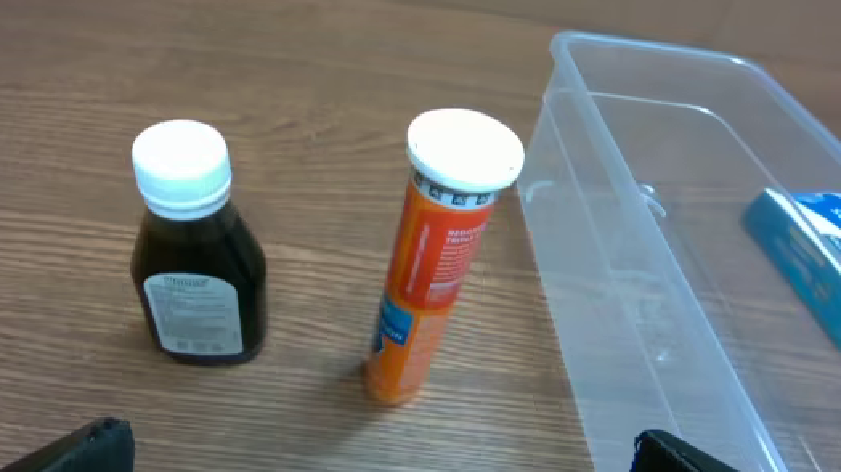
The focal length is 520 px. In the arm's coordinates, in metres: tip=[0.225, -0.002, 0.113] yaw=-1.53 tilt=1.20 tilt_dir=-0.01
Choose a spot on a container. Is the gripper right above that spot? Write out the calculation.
Container: at (705, 360)
Where the gripper would land: below the image
Offset right in the image ≈ 0.109 m
Offset up in the image ≈ 0.051 m
Image right, in the arm's axes = (cos(yaw), sin(yaw)) = (cos(-1.53), sin(-1.53)) = (0.041, -0.999)
Image up, in the arm's axes = (-sin(yaw), cos(yaw)) = (0.999, 0.041)
Move = offset right * image right + offset up * image up = 0.109 * (0.041, -0.999) + 0.051 * (0.999, 0.041) = (0.055, -0.107) m
Target = tip + move = (0.225, -0.002) + (0.055, -0.107) = (0.280, -0.109) m
Distance to move = sqrt(0.055^2 + (-0.107)^2) = 0.120 m
Lined up (within 0.02 m)? 0.120 >= 0.02, so no
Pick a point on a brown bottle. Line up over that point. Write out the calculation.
Brown bottle: at (198, 257)
Where the gripper would land: below the image
Offset right in the image ≈ -0.058 m
Offset up in the image ≈ 0.087 m
Image right, in the arm's axes = (cos(yaw), sin(yaw)) = (cos(-1.53), sin(-1.53)) = (0.041, -0.999)
Image up, in the arm's axes = (-sin(yaw), cos(yaw)) = (0.999, 0.041)
Move = offset right * image right + offset up * image up = -0.058 * (0.041, -0.999) + 0.087 * (0.999, 0.041) = (0.085, 0.062) m
Target = tip + move = (0.225, -0.002) + (0.085, 0.062) = (0.310, 0.060) m
Distance to move = sqrt(0.085^2 + 0.062^2) = 0.105 m
Lined up before moving (within 0.02 m)? 0.105 >= 0.02, so no
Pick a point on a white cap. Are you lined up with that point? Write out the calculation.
White cap: at (180, 151)
Where the gripper would land: below the image
Offset right in the image ≈ -0.063 m
Offset up in the image ≈ 0.099 m
Image right, in the arm's axes = (cos(yaw), sin(yaw)) = (cos(-1.53), sin(-1.53)) = (0.041, -0.999)
Image up, in the arm's axes = (-sin(yaw), cos(yaw)) = (0.999, 0.041)
Move = offset right * image right + offset up * image up = -0.063 * (0.041, -0.999) + 0.099 * (0.999, 0.041) = (0.096, 0.067) m
Target = tip + move = (0.225, -0.002) + (0.096, 0.067) = (0.321, 0.065) m
Distance to move = sqrt(0.096^2 + 0.067^2) = 0.117 m
Lined up (within 0.02 m)? 0.117 >= 0.02, so no
